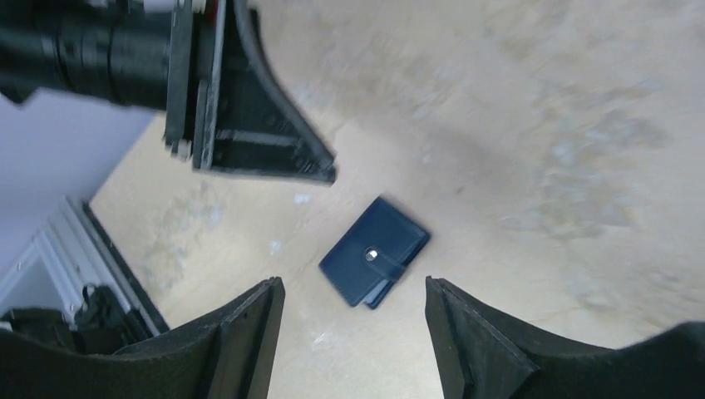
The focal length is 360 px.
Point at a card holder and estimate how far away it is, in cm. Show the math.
Location: (368, 259)
Opposite edges: (340, 294), (405, 216)
Span in the image = sqrt((405 - 340)^2 + (294 - 216)^2) = 102 px
Real span: about 10.8 cm
Depth = focal length * real span / span in the image = 360 * 10.8 / 102 = 38.1 cm
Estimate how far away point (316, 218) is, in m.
0.445
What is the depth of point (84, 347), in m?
0.423
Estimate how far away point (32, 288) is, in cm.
59.1
